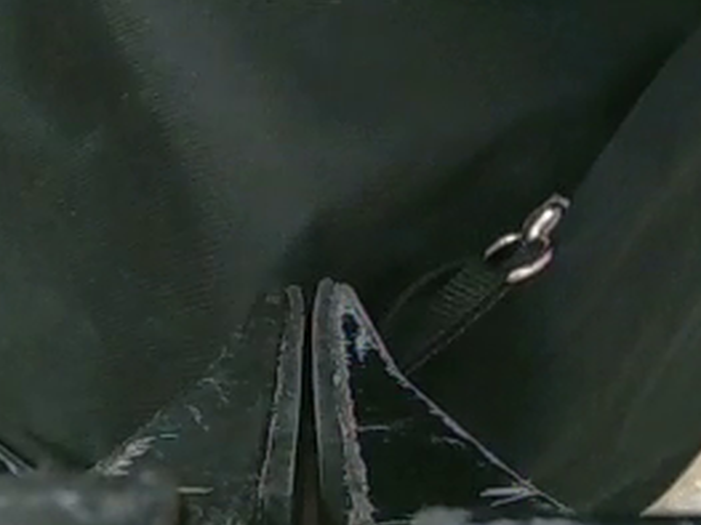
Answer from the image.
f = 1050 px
Let me know the depth of the spot at [161, 459]. Roughly is fine. -> 85 millimeters.
For this image, determine the depth of the spot at [515, 411]. Roughly is fine. -> 173 millimeters.
The spot at [462, 233] — depth? Roughly is fine. -> 177 millimeters.
Tell me the distance from the camera to the spot at [681, 219]. Roughly is fine. -> 171 millimeters.
farther from camera: the spot at [363, 323] than the spot at [430, 299]? -> Nope.
